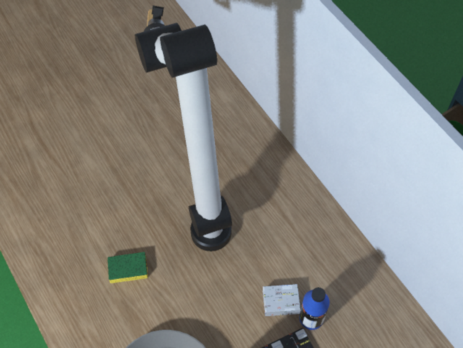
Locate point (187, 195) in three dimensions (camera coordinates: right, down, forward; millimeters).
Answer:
(-115, 56, 1798)

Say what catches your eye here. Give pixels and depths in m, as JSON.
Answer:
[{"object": "sponge", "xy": [127, 267], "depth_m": 1.662}]

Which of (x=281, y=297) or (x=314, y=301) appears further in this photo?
(x=281, y=297)

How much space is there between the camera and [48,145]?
1.879m

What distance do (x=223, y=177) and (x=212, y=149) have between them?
1.260ft

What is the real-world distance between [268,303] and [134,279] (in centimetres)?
33.3

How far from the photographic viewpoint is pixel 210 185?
60.04 inches

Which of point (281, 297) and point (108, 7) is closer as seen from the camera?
point (281, 297)

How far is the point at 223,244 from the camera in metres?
1.703

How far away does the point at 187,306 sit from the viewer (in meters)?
1.639

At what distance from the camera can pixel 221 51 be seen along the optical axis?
6.619 feet

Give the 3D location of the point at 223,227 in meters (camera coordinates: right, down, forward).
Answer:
(-0.020, 0.128, 1.643)

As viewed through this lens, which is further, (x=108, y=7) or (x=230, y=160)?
(x=108, y=7)

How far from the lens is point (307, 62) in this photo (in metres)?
1.569

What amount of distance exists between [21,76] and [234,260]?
858mm

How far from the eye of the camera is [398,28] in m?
3.312

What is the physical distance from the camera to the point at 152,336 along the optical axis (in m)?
1.564

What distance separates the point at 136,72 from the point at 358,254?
83.7 centimetres
